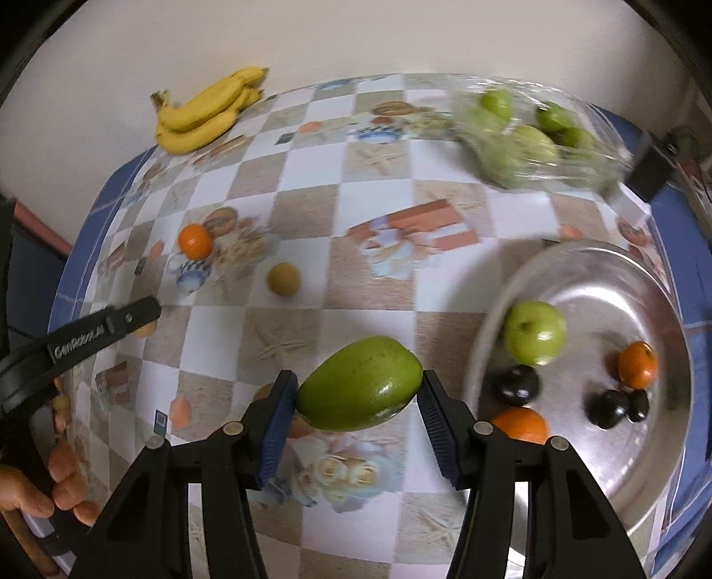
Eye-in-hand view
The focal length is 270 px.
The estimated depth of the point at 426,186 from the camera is 21.6 cm.
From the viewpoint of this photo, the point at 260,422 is 8.0 cm away.
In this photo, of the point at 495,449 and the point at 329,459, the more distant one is the point at 329,459.
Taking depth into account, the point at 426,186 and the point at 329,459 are 22.8 cm apart.
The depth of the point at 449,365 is 16.7 cm.
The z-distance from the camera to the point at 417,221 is 20.6 cm.
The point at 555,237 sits 17.8 cm from the camera.
